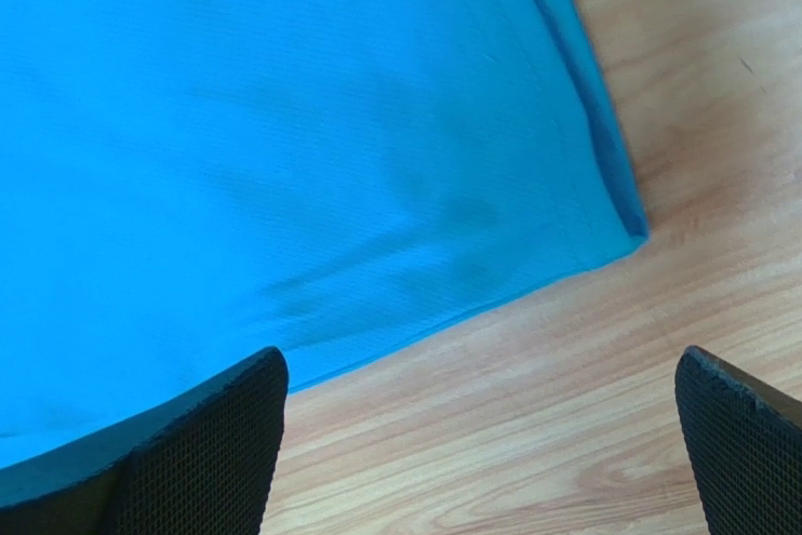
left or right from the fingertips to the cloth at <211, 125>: left
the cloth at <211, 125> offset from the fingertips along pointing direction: 83 mm
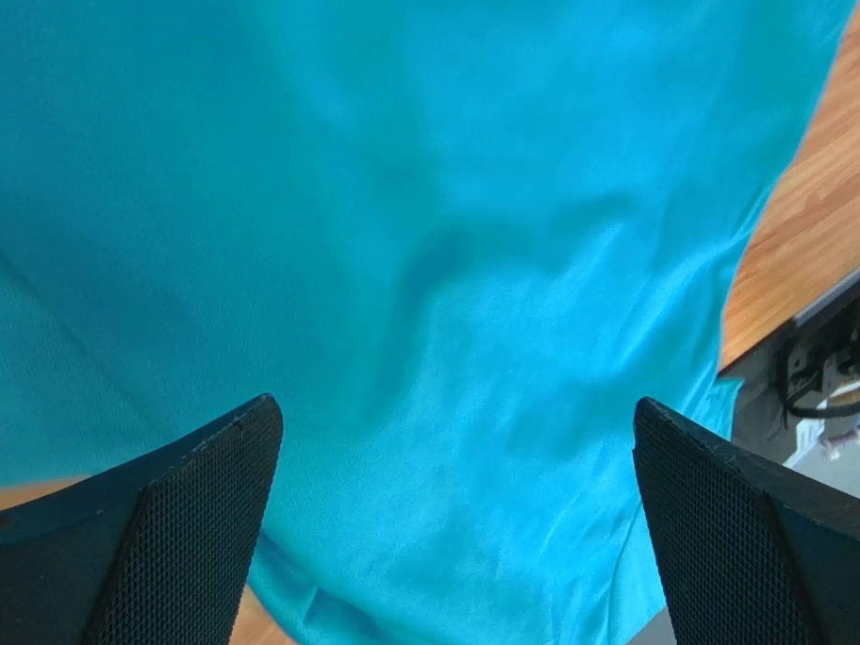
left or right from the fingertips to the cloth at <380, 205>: left
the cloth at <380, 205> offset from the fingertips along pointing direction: 90 mm
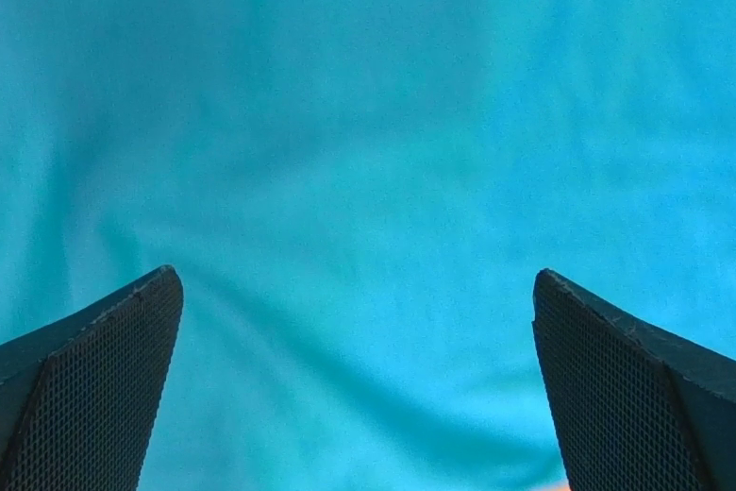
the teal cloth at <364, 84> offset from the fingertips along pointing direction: 90 mm
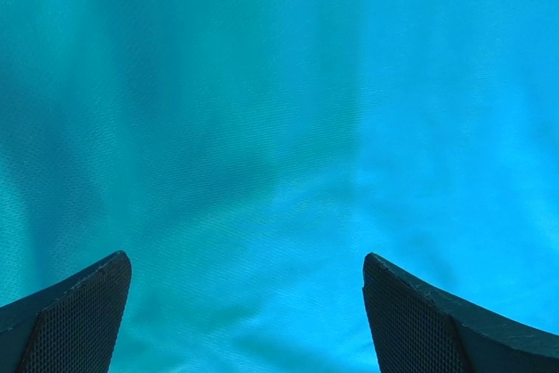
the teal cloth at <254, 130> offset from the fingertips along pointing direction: 59 mm
